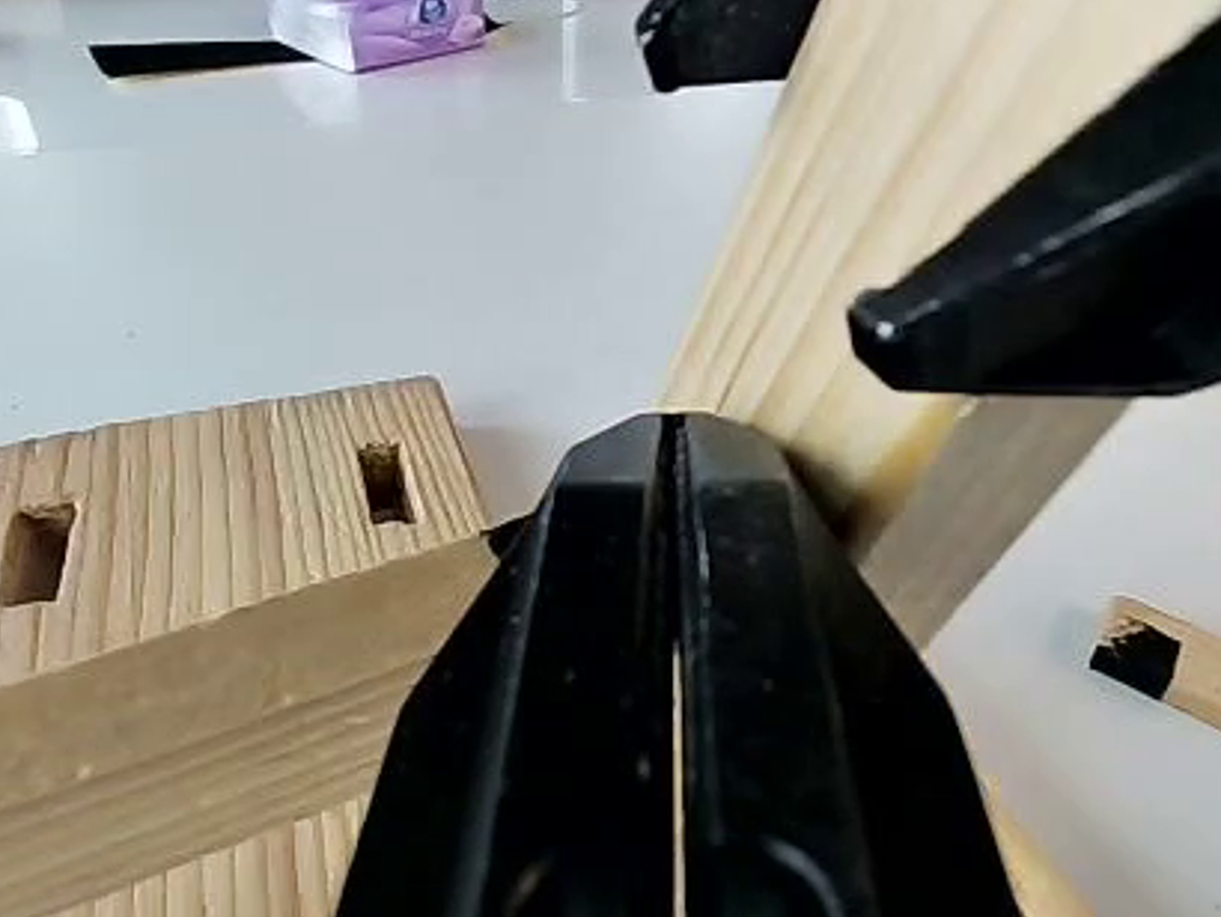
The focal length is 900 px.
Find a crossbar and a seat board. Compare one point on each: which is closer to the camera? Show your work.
Crossbar: at (114, 751), depth ≈ 9.6 cm
Seat board: at (230, 501), depth ≈ 23.9 cm
Compare the depths: 9.6 < 23.9
Answer: crossbar
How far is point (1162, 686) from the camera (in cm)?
23.0
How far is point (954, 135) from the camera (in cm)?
8.0
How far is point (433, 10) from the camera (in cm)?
63.0
